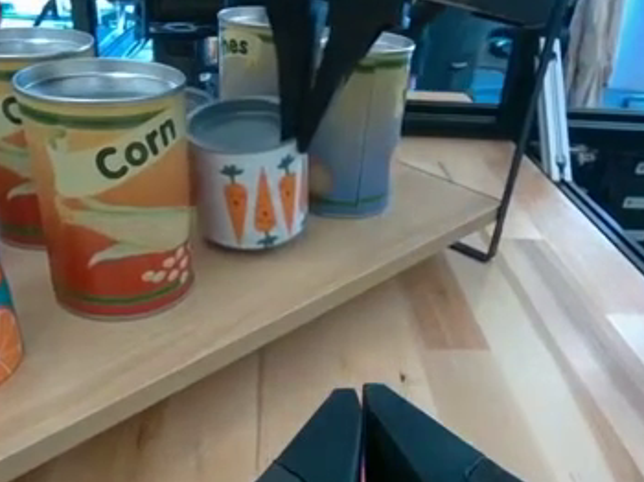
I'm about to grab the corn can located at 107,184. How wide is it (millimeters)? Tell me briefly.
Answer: About 62 mm.
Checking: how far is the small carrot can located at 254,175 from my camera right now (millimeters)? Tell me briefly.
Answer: Maybe 295 mm.
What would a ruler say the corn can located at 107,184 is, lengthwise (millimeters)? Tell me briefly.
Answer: Around 112 mm, longest side.
